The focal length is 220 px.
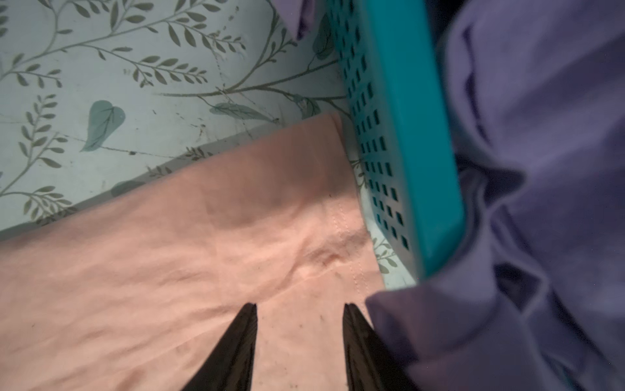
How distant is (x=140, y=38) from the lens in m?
0.13

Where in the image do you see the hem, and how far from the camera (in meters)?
(348, 222), 0.157 meters

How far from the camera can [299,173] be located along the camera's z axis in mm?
141

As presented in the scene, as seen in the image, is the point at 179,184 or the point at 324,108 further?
the point at 324,108

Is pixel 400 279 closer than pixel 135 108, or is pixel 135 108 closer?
pixel 135 108

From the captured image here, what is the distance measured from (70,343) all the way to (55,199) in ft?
0.26

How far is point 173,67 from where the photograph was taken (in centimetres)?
13.5

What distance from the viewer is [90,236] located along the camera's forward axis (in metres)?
0.12

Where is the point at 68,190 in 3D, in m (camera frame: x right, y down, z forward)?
(-0.141, 0.000, 0.132)

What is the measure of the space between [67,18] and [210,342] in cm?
20.4

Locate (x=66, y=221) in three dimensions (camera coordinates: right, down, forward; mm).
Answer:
(-137, 17, 128)

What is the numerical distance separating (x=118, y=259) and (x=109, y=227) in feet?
0.06

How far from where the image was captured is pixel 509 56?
61 mm

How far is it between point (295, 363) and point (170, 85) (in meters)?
0.19

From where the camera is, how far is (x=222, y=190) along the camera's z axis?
0.14 metres

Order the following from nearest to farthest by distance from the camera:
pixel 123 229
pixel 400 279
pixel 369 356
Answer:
pixel 369 356
pixel 123 229
pixel 400 279

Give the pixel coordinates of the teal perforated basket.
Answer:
[399, 135]

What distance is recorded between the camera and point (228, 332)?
0.07 m

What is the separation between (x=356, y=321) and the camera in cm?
8.3
